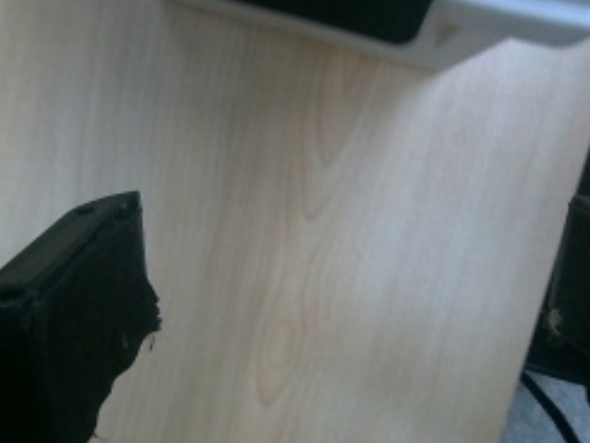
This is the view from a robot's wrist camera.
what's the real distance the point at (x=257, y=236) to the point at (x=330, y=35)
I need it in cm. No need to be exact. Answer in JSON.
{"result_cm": 10}

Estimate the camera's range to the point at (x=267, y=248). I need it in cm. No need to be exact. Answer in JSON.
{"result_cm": 27}

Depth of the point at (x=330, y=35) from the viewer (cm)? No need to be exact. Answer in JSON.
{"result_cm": 24}

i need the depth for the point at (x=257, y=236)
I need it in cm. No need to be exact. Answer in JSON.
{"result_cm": 26}

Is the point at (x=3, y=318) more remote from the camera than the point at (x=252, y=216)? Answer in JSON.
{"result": false}

